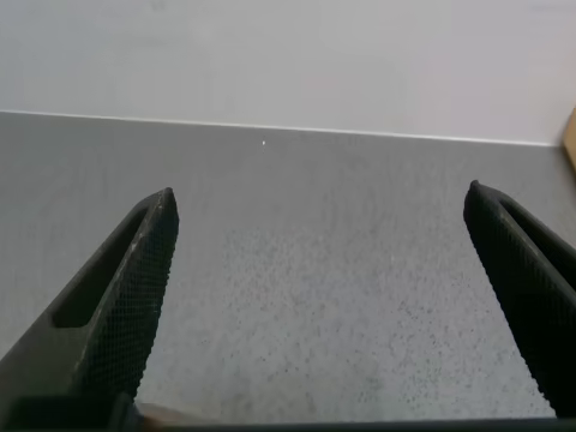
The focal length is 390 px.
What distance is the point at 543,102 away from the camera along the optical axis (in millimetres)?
635

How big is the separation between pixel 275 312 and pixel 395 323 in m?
0.134

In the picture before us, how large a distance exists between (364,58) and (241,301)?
471 millimetres

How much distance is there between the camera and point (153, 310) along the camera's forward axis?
0.098 meters

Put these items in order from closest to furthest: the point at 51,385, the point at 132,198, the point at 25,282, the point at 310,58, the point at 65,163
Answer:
1. the point at 51,385
2. the point at 25,282
3. the point at 132,198
4. the point at 310,58
5. the point at 65,163

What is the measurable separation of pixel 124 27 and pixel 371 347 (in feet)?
2.437

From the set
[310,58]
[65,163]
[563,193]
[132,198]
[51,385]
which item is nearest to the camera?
[51,385]

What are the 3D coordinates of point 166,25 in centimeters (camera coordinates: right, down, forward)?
(-23.2, -36.3, 73.5)

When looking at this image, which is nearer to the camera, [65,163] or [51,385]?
[51,385]

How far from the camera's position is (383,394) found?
1.190 ft

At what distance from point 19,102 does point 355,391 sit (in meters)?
1.031

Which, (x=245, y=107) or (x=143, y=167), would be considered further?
(x=245, y=107)

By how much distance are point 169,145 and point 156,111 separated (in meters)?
0.130

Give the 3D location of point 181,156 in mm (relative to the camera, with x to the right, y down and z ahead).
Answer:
(-204, -114, 746)

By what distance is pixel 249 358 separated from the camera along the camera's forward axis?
402 mm

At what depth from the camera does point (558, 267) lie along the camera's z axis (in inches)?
3.38

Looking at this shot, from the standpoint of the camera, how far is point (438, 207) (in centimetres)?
56.6

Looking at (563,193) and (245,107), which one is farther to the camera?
(245,107)

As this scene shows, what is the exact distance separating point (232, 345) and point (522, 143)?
1.991 ft

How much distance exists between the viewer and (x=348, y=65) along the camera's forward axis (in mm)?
687

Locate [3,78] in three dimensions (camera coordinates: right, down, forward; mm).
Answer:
(-679, -327, 917)

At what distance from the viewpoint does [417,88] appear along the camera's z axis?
677 mm

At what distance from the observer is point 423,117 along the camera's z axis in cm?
70.4
